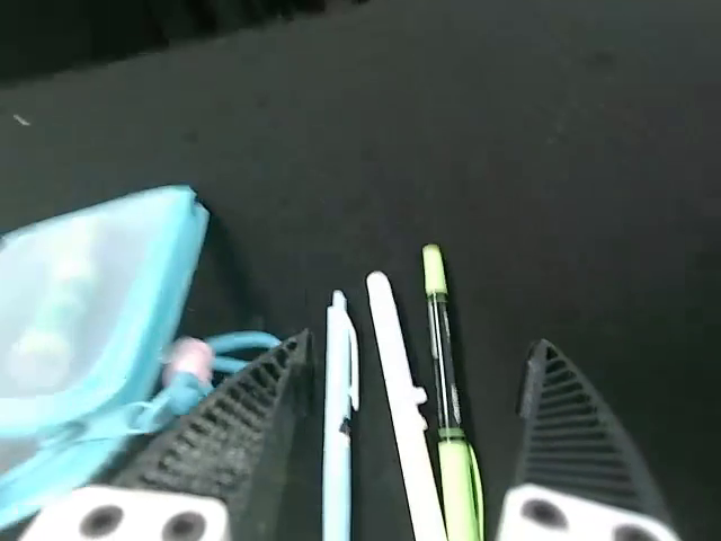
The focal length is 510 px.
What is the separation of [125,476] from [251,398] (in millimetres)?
27

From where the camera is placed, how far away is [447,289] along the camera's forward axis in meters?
0.264

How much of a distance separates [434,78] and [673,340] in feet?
0.710

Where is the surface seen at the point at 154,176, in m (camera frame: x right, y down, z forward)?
(-0.145, -0.063, 0.338)

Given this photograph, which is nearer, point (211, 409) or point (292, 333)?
point (211, 409)

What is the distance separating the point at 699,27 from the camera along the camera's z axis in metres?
0.327

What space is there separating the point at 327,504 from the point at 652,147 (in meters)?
0.254

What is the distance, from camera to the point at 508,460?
22.2cm

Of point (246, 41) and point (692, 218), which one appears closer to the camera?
point (692, 218)

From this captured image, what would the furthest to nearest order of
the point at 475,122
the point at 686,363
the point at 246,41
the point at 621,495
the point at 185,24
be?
1. the point at 185,24
2. the point at 246,41
3. the point at 475,122
4. the point at 686,363
5. the point at 621,495

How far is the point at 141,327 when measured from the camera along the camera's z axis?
0.202 meters

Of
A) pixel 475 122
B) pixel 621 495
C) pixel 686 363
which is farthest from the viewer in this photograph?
pixel 475 122

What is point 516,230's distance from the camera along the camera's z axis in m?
0.274

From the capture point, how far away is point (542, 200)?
0.280 m

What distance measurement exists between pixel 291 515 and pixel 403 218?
162mm

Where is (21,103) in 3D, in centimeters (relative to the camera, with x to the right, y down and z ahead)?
(-28.0, -13.4, 40.4)

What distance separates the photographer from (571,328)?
9.60 inches

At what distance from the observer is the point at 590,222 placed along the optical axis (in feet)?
0.882

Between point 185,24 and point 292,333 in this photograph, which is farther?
point 185,24

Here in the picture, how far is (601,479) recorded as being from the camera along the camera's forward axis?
8.5cm

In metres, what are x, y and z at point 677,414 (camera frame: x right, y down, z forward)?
(0.131, 0.062, 0.219)

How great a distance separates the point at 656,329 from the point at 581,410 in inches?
6.50

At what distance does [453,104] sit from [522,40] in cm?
7.3
